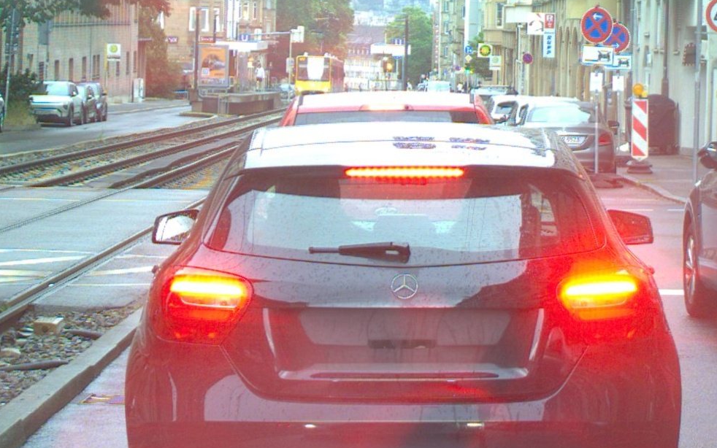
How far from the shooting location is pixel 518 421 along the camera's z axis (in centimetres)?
758

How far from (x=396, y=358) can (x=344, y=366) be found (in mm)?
157

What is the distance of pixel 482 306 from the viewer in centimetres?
758

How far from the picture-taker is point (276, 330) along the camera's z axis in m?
7.62

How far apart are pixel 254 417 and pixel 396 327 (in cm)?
50

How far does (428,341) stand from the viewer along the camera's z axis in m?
7.56

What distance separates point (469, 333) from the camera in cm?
758

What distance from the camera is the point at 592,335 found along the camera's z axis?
298 inches

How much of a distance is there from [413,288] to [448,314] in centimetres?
13

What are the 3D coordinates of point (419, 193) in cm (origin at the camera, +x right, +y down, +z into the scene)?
(19, -9, 773)

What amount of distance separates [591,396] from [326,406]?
807 millimetres

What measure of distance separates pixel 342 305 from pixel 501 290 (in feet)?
1.59

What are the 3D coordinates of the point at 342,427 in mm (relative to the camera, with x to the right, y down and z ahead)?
(-46, 611, 7562)

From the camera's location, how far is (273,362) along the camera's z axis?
7585mm

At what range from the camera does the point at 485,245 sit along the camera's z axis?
7.60 meters

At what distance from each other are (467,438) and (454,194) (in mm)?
756

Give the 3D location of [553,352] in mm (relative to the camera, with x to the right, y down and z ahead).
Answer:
(593, 388, 7595)

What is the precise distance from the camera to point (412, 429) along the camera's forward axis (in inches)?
297
